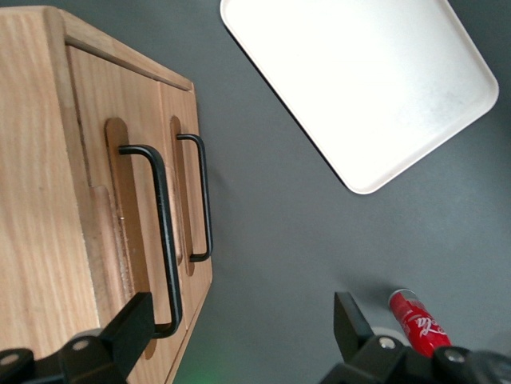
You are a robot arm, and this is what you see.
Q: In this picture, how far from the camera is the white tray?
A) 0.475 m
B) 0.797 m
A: A
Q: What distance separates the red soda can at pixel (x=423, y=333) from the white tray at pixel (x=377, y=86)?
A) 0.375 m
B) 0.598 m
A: A
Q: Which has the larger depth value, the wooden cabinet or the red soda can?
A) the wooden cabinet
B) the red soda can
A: B
